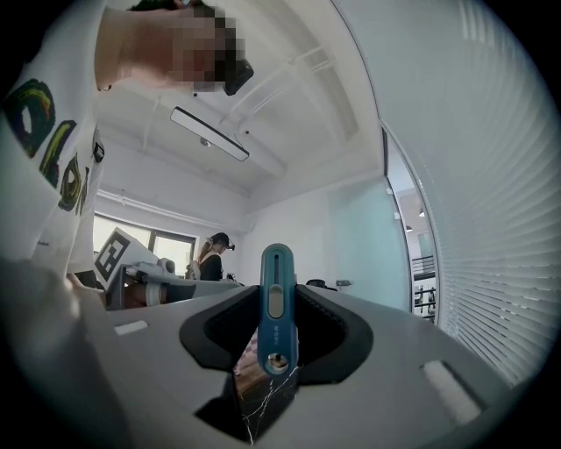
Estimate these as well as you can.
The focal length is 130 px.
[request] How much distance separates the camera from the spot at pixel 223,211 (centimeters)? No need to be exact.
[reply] 293 cm
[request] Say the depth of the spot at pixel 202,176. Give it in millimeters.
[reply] 2663 mm
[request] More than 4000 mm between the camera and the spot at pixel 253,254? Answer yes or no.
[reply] no
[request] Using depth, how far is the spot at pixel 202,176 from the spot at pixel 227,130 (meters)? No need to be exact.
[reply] 1.26 m
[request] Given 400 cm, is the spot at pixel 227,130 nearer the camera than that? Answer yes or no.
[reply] yes
